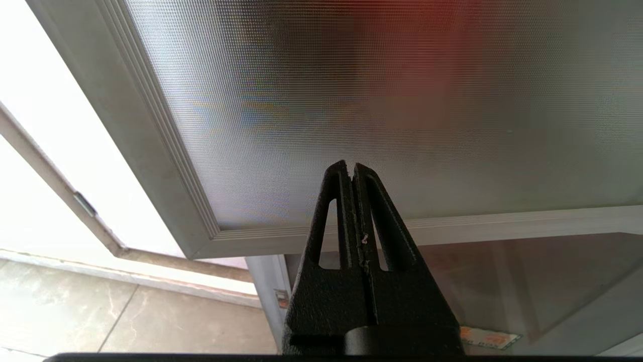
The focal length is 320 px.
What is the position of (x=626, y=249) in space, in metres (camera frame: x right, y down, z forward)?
(0.334, 0.075, 0.356)

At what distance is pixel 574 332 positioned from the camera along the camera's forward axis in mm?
511

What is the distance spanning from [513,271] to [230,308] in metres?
1.014

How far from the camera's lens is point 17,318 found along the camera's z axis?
1.156m

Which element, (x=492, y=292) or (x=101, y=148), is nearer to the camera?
(x=492, y=292)

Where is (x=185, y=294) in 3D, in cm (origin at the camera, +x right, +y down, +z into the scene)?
(-51.7, 42.7, 121.6)

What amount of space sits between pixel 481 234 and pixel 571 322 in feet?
1.300

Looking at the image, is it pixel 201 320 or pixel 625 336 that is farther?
pixel 201 320

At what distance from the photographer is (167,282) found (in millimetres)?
1180

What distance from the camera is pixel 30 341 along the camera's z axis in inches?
43.49

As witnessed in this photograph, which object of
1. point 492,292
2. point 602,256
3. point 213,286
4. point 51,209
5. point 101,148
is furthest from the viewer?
point 213,286

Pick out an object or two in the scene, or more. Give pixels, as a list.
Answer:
- door [382, 101]

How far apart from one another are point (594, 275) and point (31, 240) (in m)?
1.578

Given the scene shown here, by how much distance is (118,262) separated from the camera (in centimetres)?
115.7

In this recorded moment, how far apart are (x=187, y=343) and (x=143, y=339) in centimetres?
15.4

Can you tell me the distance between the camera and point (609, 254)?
36.7cm

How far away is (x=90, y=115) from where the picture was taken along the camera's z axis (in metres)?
0.680

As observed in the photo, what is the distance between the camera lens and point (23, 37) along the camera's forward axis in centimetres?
56.9
